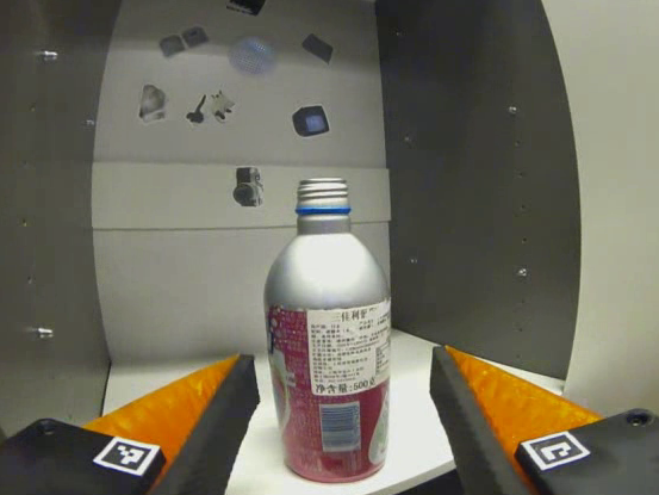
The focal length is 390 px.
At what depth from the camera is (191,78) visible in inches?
14.07

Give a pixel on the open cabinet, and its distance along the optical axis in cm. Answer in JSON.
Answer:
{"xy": [31, 143], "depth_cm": 14.6}

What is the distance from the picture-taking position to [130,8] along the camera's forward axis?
317 mm

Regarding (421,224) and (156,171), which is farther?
(421,224)

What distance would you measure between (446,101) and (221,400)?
0.372 m

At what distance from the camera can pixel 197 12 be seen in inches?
13.85

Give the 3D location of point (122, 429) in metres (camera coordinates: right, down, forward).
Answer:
(-0.060, 0.065, 0.089)

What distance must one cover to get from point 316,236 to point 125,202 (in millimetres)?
249

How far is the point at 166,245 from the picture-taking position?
0.356 meters

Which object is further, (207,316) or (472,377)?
(207,316)

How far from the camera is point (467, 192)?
353 millimetres

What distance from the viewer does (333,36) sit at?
42.9 cm

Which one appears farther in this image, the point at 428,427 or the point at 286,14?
the point at 286,14

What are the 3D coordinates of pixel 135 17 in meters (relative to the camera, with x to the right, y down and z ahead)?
(-0.232, -0.289, 0.321)

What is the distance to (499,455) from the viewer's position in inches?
3.13

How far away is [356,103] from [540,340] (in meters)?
0.371

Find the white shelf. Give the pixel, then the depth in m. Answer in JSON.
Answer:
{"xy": [401, 452], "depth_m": 0.218}

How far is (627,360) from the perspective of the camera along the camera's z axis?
0.199 metres

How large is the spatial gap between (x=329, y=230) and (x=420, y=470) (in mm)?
178
